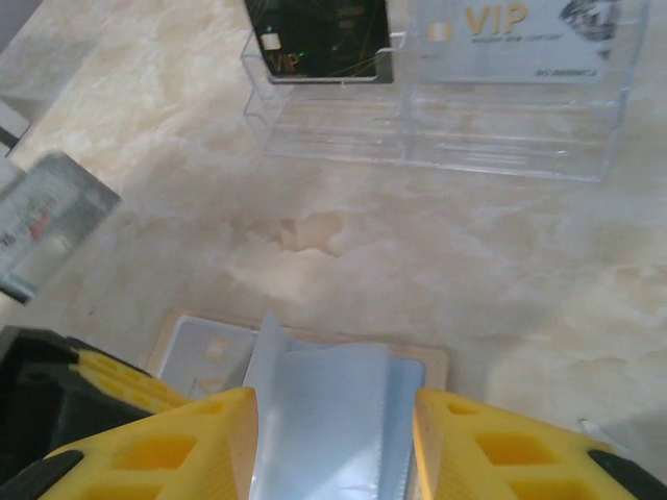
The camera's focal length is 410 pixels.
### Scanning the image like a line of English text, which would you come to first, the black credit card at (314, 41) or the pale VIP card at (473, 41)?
the black credit card

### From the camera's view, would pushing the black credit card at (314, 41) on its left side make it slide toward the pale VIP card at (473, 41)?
yes

